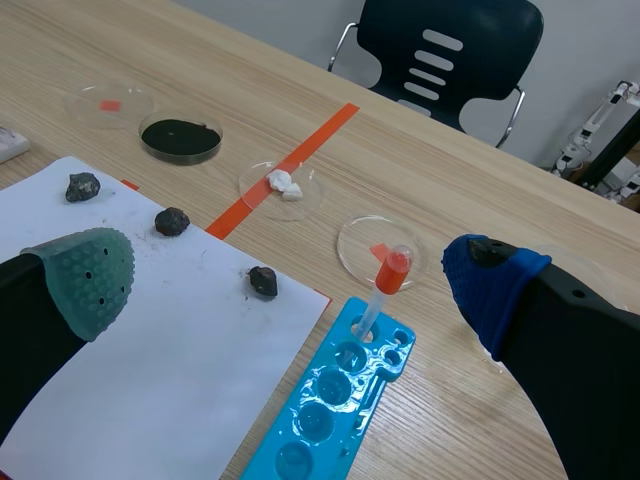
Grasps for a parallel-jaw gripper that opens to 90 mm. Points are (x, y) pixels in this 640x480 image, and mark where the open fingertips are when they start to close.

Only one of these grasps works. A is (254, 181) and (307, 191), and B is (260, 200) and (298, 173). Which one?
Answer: B

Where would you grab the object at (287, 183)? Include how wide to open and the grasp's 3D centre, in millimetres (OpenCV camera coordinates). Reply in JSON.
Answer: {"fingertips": [[268, 196], [296, 180]], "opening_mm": 42, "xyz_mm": [-46, -53, 419]}

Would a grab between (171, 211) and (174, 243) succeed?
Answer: Yes

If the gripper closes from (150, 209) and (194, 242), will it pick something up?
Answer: Yes

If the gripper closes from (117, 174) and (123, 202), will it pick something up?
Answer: No

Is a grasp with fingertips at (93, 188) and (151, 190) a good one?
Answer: No

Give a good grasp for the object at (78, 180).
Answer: [[39, 211], [120, 174]]

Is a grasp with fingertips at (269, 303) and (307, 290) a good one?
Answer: No

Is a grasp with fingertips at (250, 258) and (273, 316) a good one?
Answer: Yes

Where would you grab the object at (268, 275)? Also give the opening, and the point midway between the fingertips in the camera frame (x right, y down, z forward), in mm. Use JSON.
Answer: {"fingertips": [[241, 293], [284, 278]], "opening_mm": 40, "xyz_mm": [-54, 41, 334]}

